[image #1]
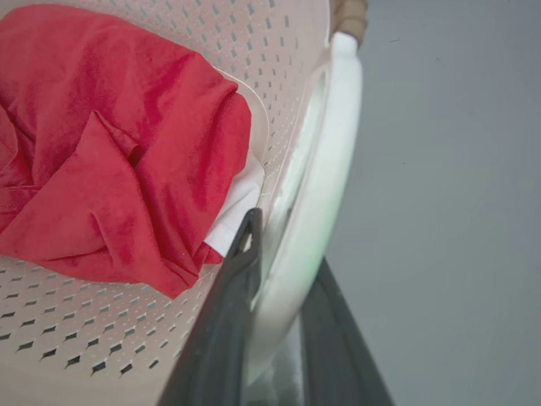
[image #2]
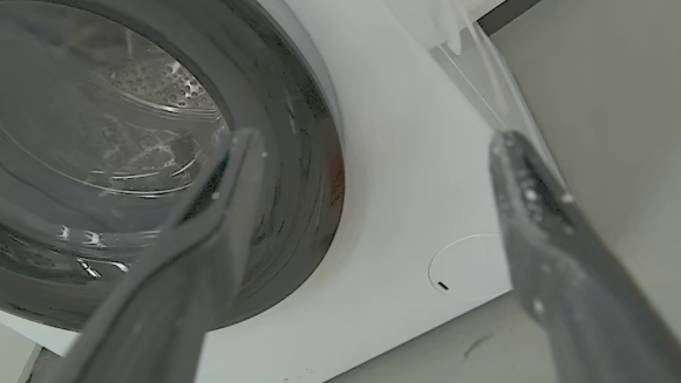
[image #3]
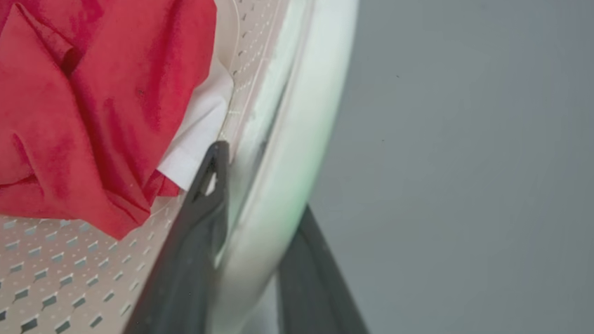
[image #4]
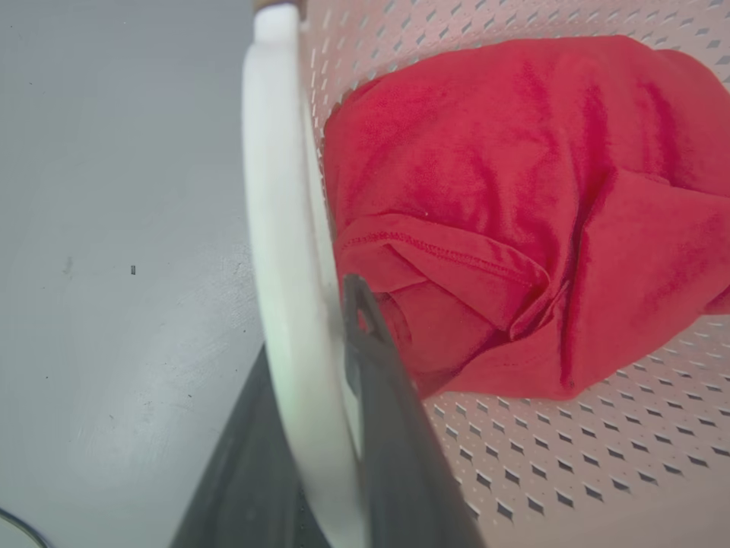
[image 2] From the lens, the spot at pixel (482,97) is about 595 mm away.
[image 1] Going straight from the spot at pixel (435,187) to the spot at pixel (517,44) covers 291 mm.
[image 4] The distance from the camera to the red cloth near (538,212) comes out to 247 mm.
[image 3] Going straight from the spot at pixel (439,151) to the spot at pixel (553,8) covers 243 mm.
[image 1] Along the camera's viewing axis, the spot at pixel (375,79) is 445 mm out.
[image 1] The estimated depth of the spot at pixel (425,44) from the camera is 449 mm.
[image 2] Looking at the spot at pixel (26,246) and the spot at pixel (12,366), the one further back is the spot at pixel (12,366).
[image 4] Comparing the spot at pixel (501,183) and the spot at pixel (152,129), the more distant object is the spot at pixel (152,129).
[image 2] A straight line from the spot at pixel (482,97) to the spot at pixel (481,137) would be 73 mm long.
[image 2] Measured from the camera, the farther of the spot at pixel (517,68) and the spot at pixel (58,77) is the spot at pixel (517,68).
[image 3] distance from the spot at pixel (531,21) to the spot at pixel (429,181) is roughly 245 mm
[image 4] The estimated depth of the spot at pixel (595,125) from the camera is 243 mm.
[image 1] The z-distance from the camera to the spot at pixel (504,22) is 454 mm.
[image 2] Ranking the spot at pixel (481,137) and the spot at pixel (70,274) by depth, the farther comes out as the spot at pixel (70,274).
